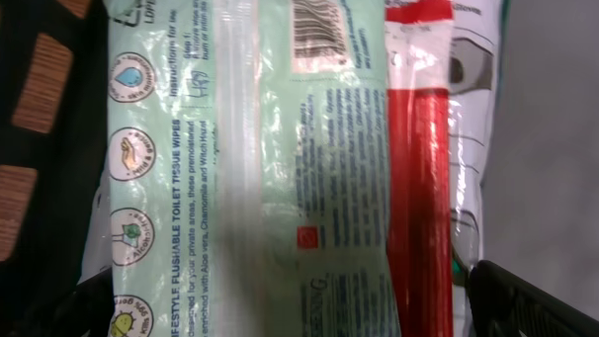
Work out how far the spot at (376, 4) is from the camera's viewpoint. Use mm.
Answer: Close to 94 mm.
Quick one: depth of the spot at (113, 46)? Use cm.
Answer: The depth is 8.3 cm.
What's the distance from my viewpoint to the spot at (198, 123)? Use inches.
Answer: About 3.1 in.
